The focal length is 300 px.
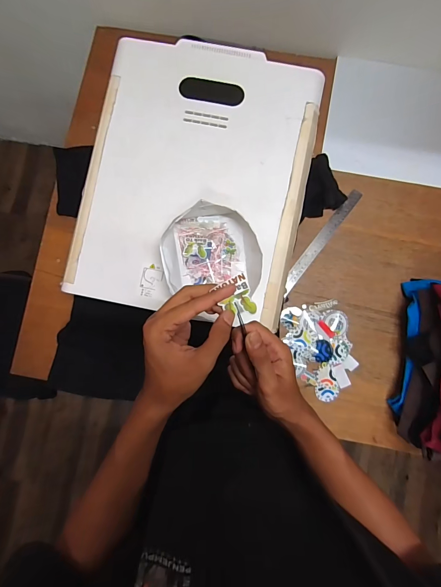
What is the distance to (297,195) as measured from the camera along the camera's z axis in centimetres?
55.8

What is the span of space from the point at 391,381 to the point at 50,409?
4.906ft

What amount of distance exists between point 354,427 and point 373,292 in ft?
1.022

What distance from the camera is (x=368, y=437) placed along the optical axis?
68.5 centimetres

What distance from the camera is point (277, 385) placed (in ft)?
1.096

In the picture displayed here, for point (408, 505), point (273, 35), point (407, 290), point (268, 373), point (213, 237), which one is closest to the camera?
point (268, 373)

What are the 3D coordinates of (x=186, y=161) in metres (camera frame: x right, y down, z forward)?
(-0.064, -0.248, 0.572)

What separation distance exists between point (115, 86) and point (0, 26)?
3.591 ft

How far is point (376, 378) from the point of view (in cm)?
69.0

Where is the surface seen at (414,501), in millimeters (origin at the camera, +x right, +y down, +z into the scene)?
(909, 979, 1424)

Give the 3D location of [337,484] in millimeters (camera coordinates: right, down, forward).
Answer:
(141, 229, 364)

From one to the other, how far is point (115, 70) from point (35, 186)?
1.315 metres

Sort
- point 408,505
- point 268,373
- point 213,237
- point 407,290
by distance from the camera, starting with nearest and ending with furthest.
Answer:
point 268,373, point 213,237, point 407,290, point 408,505

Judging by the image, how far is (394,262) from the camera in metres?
0.705

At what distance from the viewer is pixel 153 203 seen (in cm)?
56.8

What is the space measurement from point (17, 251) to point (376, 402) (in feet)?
5.592

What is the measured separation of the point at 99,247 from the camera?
55.7 centimetres

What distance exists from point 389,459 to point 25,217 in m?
2.158

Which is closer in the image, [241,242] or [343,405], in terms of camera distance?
[241,242]

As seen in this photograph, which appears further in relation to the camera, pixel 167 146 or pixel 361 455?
pixel 361 455

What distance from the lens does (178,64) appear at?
0.573m

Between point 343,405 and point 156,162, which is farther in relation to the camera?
point 343,405

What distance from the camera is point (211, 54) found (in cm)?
57.7
